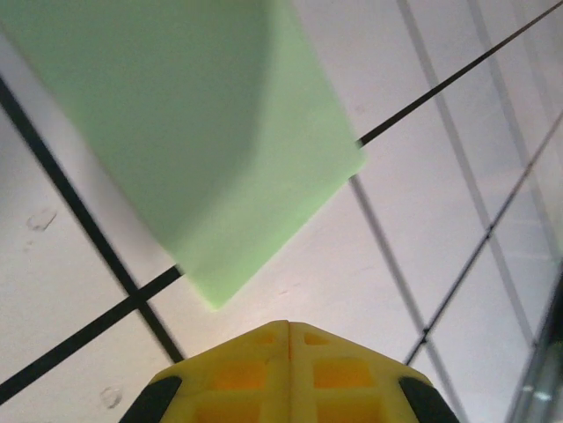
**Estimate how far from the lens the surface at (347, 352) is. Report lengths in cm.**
7.3 cm

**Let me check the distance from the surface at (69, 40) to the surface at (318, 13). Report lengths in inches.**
4.0 in

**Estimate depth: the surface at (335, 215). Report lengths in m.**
0.144 m

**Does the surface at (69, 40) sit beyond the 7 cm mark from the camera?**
yes

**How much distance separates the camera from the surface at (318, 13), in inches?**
5.9 in

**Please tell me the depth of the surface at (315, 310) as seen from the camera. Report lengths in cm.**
13.2 cm

